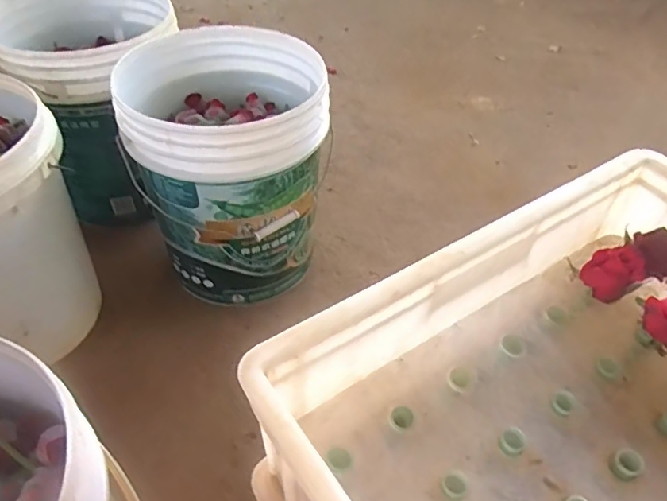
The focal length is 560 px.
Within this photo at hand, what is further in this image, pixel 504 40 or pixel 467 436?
pixel 504 40

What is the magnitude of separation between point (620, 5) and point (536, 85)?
0.827 meters

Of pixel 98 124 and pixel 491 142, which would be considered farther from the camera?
pixel 491 142

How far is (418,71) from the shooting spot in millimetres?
1695

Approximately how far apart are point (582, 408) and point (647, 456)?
0.052 m

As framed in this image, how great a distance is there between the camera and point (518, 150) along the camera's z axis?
1.324m

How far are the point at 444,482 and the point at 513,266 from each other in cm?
18.7

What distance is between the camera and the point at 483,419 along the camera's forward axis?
0.415 metres

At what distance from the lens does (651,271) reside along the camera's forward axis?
489mm

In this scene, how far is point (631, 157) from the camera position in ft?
1.649

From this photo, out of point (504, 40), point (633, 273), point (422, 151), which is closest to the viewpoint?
point (633, 273)

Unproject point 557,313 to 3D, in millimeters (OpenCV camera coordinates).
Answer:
(194, 55, 483)

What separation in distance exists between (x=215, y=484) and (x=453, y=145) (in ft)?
3.140

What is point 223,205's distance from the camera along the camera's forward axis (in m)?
0.801

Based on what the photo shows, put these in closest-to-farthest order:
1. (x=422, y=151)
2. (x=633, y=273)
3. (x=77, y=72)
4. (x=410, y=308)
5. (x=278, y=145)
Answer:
(x=410, y=308) → (x=633, y=273) → (x=278, y=145) → (x=77, y=72) → (x=422, y=151)

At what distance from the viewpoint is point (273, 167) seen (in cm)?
78.8

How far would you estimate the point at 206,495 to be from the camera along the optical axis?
0.734 meters

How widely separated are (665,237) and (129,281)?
0.883 metres

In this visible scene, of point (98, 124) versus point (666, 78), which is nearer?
point (98, 124)

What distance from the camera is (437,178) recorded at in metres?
1.232

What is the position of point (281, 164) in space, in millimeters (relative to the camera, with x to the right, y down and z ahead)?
(-74, -122, 791)

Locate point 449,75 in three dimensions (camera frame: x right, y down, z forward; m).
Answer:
(0.347, -0.520, 1.661)

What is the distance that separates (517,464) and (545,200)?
8.15 inches
